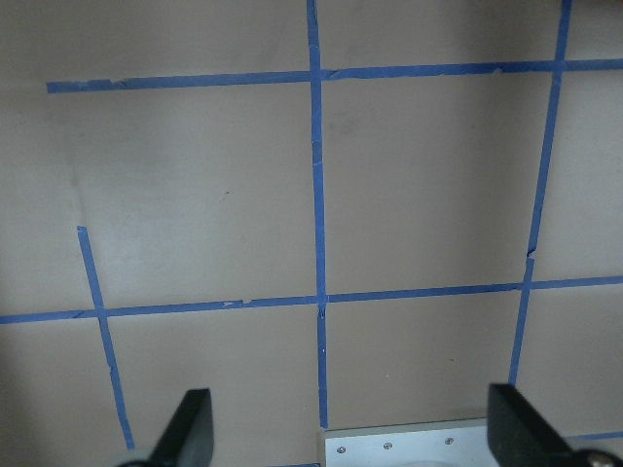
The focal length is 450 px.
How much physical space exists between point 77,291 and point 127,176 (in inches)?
5.67

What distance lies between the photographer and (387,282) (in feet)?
1.66

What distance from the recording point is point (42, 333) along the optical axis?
50.4cm

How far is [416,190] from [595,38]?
0.717ft

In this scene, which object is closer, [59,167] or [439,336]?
[59,167]

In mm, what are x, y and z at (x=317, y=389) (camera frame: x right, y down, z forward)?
(5, 191, 553)

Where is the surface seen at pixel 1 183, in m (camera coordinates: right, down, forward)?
(-0.307, -0.049, 0.444)

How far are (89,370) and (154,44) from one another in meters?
0.37

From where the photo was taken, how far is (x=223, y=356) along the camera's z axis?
52.8cm

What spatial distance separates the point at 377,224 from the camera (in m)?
0.48

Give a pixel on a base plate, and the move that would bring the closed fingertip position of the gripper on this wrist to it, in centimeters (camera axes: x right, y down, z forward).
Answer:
[409, 448], offset (11.2, 22.0, 42.4)

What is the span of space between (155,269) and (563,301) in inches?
18.35

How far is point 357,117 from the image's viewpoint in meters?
0.44

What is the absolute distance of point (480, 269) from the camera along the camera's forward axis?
1.667 feet

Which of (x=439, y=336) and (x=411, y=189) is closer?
(x=411, y=189)

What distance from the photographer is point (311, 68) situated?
1.388 feet

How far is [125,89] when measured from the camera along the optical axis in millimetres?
420

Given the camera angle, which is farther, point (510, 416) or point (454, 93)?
point (454, 93)
